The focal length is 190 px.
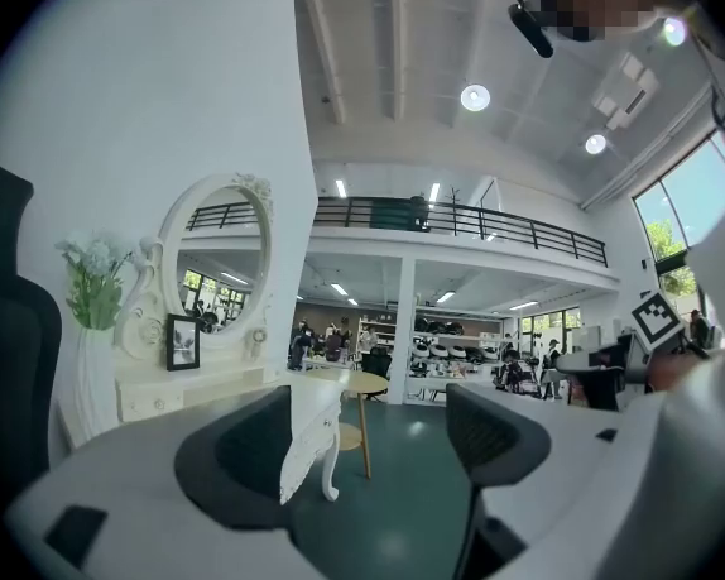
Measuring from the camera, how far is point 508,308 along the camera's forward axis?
4690 mm

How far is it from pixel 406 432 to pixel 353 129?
597.7cm

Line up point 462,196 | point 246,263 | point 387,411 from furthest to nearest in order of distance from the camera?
point 462,196 > point 387,411 > point 246,263

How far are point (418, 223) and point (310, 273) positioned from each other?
2959 millimetres

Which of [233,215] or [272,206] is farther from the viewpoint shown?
[272,206]

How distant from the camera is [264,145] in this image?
70.2 centimetres

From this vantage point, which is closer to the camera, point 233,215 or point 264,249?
point 233,215

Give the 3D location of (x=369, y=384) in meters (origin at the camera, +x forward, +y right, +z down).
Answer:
(1.108, 0.040, 0.589)

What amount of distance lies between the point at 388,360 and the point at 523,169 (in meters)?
5.761

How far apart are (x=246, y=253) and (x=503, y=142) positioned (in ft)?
19.942

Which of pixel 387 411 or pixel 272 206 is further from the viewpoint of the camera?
pixel 387 411

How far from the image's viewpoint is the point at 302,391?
747 millimetres

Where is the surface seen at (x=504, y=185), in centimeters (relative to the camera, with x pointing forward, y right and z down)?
(382.0, 361.9, -272.2)

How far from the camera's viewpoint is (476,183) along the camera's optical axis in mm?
4173

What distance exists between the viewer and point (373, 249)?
3.303m

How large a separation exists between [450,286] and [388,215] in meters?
2.252

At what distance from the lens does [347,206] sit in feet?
12.222

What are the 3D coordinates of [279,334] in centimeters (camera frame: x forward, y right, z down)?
(108.4, -49.8, 26.5)

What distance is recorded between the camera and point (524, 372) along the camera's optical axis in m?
1.992

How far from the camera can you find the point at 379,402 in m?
2.878

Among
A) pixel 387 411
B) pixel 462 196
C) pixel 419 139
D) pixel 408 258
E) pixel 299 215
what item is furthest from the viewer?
pixel 462 196

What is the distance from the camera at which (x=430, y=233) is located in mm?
3438

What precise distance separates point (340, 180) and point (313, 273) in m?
2.553
